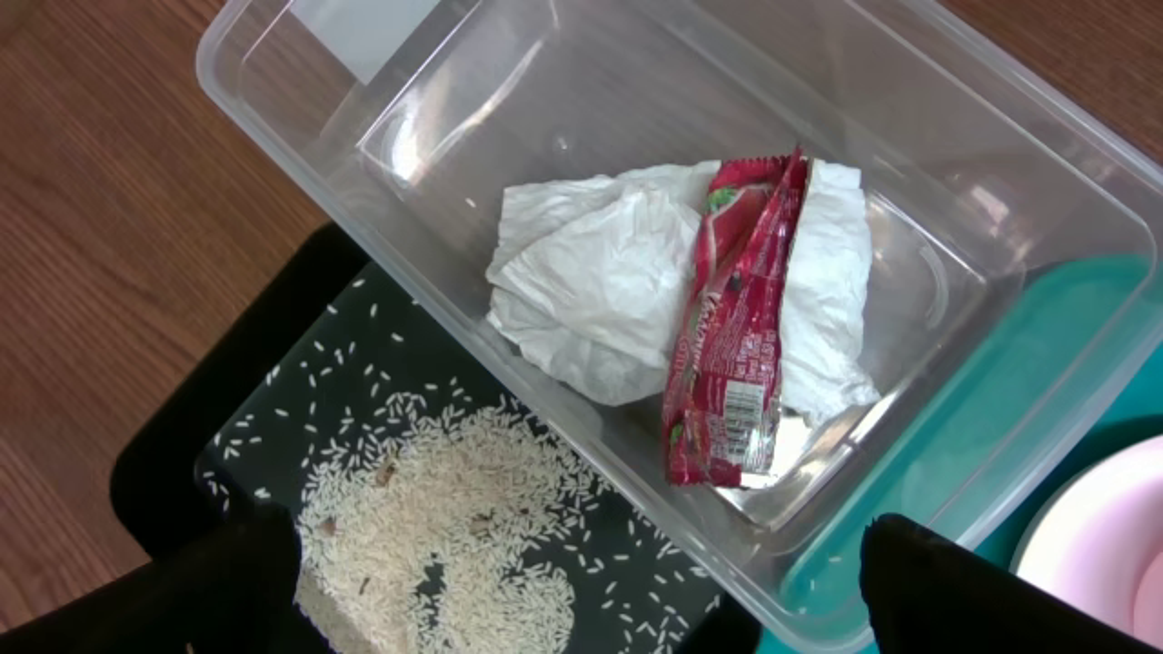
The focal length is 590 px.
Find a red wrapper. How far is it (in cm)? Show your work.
Pixel: (720, 400)
Opposite edges: (712, 483), (751, 160)
Apparent span = √((751 - 712)² + (483 - 160)²) = 325 px
Physical span ≈ 12.6 cm
Distance from the camera = focal length · physical span / apparent span = 590 · 12.6 / 325 = 22.9 cm
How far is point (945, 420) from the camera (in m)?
0.27
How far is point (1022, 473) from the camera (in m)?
0.18
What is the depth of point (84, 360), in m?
0.34
